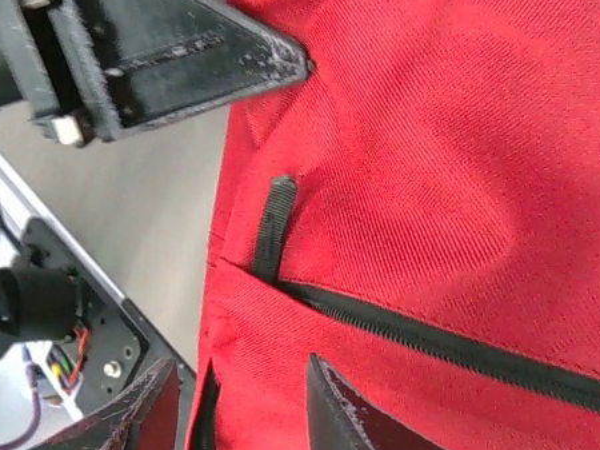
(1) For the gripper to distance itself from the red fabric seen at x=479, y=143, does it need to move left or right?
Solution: Left.
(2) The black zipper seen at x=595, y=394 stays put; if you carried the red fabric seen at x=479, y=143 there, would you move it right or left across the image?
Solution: Right.
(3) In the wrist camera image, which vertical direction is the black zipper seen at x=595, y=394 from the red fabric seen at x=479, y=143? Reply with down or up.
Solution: Down.
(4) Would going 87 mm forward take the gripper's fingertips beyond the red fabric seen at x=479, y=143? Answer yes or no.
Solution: Yes.
